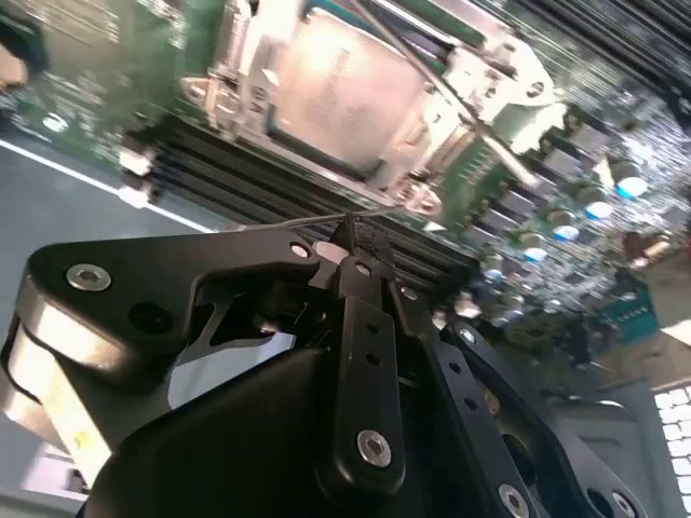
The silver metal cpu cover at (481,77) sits 11.9cm from the camera.
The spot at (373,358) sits 8.4cm from the camera.
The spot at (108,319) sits 6.5cm from the camera.
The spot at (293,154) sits 15.5cm from the camera.
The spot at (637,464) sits 16.4cm from the camera.
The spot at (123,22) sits 13.2cm from the camera.
